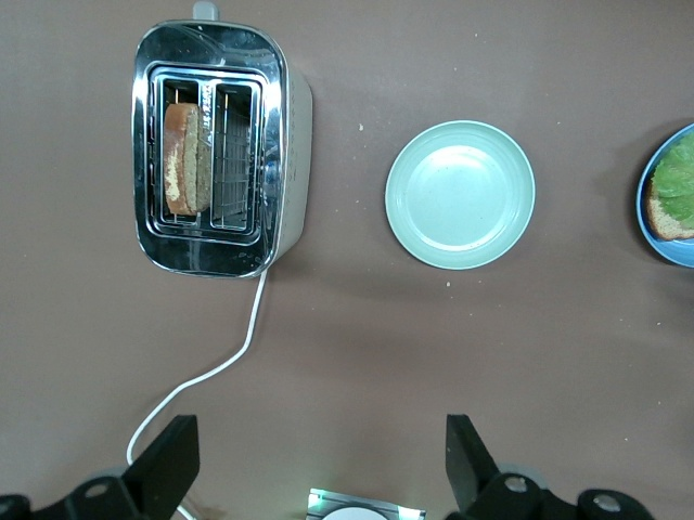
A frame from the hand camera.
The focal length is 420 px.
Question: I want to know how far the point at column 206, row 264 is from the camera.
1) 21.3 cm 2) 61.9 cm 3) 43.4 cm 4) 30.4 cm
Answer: 3

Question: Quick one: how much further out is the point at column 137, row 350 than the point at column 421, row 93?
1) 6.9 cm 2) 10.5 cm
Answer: 2

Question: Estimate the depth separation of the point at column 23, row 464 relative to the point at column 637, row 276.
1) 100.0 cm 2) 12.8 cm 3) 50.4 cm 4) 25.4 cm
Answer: 2

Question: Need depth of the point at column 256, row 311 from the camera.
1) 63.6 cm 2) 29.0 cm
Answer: 1

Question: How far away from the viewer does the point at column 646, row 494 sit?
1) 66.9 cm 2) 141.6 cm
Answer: 1

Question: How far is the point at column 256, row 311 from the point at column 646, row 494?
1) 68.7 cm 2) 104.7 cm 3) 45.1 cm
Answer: 1

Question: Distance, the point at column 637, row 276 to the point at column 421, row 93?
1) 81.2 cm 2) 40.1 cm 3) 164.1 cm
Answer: 2

